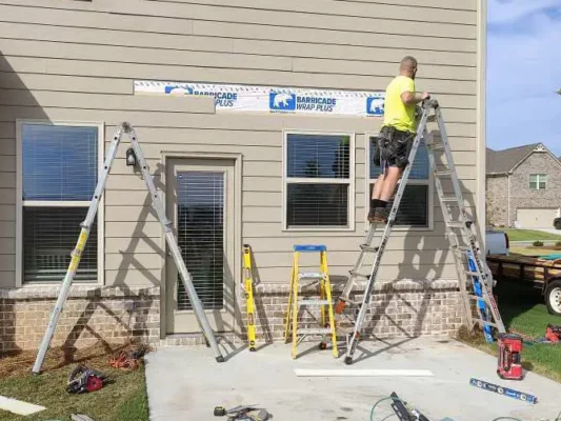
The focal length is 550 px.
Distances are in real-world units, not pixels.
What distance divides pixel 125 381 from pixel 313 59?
397cm

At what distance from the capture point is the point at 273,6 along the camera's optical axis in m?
6.23

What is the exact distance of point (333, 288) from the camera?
20.6 ft

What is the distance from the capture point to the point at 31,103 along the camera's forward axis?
568 cm

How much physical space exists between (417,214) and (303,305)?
71.3 inches

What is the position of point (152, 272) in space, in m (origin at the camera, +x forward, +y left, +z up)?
(5.94, 1.39, -0.66)

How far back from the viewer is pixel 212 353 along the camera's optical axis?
18.7 ft

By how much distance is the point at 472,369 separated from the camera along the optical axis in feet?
17.7

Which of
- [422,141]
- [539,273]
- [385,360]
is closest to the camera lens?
[385,360]

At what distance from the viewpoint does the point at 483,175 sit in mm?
6834

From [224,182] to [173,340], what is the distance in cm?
181

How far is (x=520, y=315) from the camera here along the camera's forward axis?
28.2 feet

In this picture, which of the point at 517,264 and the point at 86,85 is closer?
the point at 86,85

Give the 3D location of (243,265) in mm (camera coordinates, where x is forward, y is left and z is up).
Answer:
(6145, 410, -615)

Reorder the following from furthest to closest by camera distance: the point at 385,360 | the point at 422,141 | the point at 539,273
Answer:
the point at 539,273, the point at 422,141, the point at 385,360

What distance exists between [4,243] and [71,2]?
2.60 m

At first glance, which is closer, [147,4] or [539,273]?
[147,4]

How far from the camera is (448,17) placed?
6.73 metres

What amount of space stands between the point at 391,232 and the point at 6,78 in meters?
4.42

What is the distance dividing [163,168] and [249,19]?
76.0 inches

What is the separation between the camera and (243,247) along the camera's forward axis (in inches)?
240

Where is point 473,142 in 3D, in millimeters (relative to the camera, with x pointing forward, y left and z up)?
(6815, -2352, 830)
